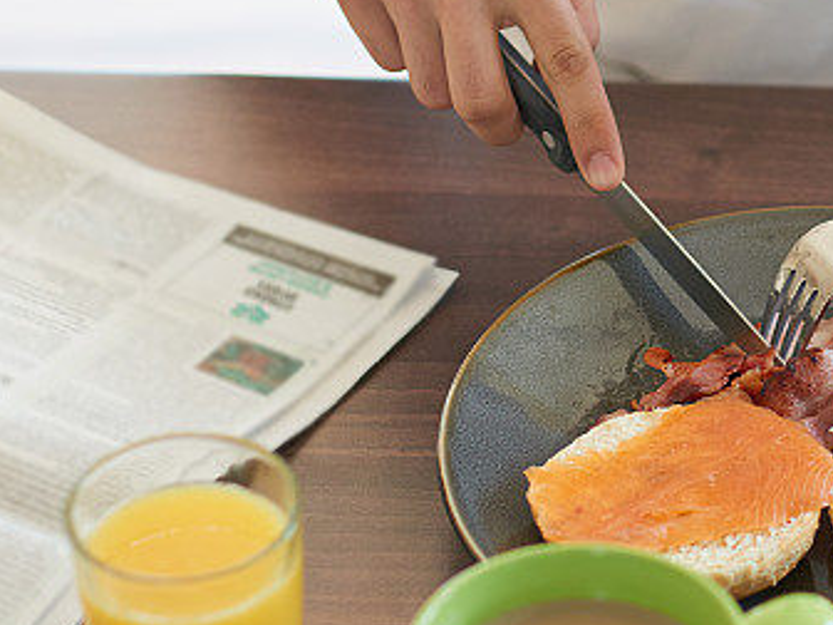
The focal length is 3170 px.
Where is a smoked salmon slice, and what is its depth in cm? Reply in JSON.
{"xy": [685, 477], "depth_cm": 104.1}
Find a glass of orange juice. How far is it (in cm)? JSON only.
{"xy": [194, 621], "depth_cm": 90.7}
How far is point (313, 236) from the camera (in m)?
1.219
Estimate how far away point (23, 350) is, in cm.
115.2
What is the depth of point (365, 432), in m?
1.104
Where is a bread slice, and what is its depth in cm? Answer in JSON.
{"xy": [702, 556], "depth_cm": 100.6}
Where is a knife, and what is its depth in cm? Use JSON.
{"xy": [625, 202], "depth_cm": 112.6}
